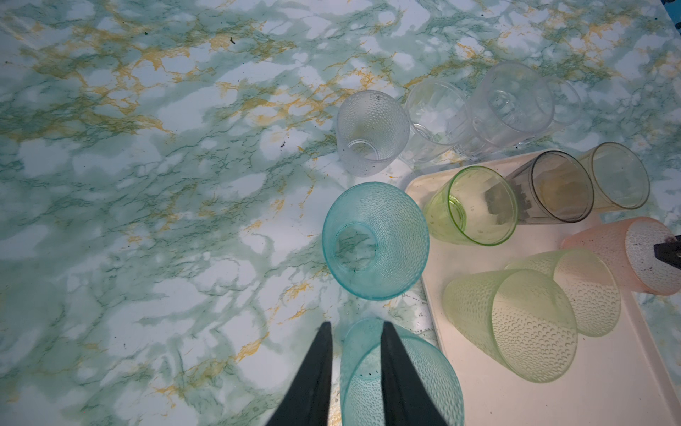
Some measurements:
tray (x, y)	column 552, row 402
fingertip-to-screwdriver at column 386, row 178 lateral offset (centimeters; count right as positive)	can't see any screwdriver
